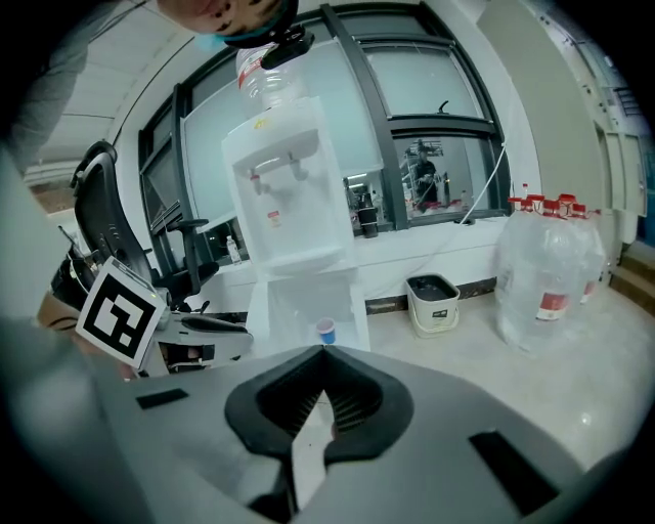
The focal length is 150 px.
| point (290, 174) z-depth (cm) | 34.9 |
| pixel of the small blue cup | (325, 331) |
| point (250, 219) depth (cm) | 38.5 |
